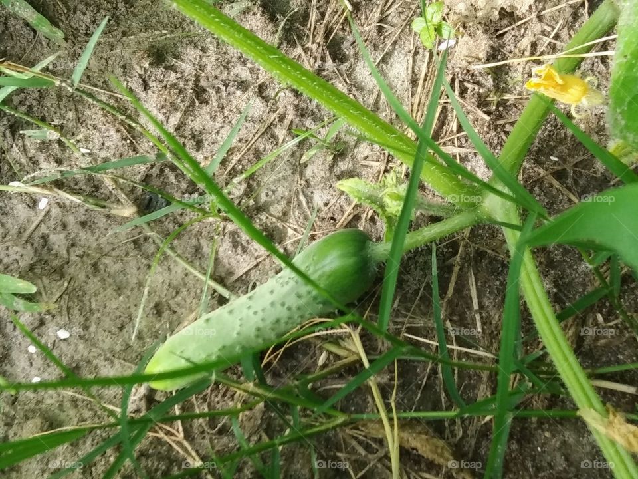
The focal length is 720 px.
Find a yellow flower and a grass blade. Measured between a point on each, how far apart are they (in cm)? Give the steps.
Yellow flower: pixel (563, 87), depth ~ 26.0 cm
Grass blade: pixel (441, 333), depth ~ 27.4 cm
Offset across the image ~ 9.9 cm
Depth offset = 27.4 - 26.0 = 1.4 cm
Straight-line distance = sqrt(offset across the image**2 + depth offset**2) = sqrt(9.9**2 + 1.4**2) = 10.0 cm
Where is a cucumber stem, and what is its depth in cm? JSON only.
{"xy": [426, 233], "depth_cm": 29.2}
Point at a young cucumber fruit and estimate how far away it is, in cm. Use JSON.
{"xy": [271, 307], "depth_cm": 29.2}
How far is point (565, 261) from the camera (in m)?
0.306
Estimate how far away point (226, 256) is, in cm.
33.7
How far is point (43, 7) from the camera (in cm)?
35.0
